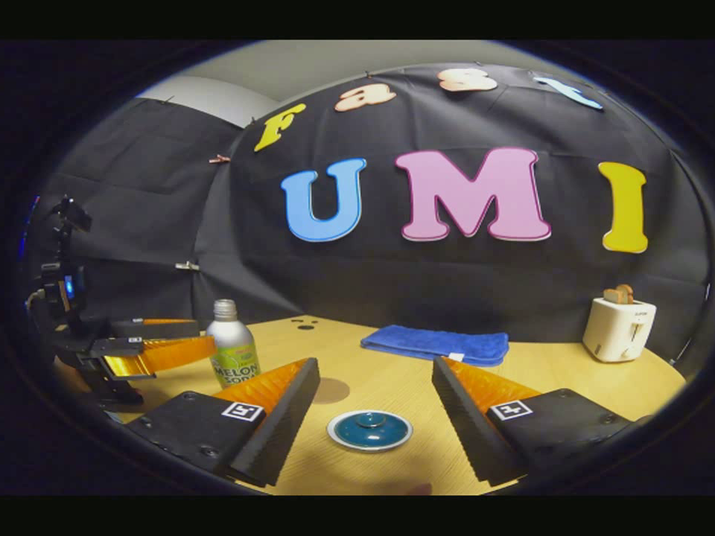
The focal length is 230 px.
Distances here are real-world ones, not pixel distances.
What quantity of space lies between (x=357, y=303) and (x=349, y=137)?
0.573m

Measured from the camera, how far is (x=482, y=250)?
45.3 centimetres

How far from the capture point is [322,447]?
16.6 cm

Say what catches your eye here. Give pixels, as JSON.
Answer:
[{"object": "round teal teacup lid", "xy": [369, 431]}]

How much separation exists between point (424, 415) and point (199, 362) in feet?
1.503

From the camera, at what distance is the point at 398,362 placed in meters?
0.426

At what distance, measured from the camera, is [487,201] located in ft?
1.368

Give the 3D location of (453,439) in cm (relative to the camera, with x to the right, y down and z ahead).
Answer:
(10.7, 22.2, 16.1)

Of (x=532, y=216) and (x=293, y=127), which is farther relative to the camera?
(x=293, y=127)

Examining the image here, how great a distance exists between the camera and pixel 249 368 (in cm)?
21.8

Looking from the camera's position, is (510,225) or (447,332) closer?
(510,225)

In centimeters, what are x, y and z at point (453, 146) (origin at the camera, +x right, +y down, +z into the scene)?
(21.7, -33.8, 41.9)

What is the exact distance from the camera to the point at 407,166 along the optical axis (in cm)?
49.3

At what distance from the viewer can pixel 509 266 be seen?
1.389 ft

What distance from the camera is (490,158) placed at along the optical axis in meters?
0.381

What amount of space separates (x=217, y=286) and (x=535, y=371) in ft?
3.228

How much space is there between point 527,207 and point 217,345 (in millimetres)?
612

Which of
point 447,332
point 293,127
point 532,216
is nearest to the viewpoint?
point 532,216
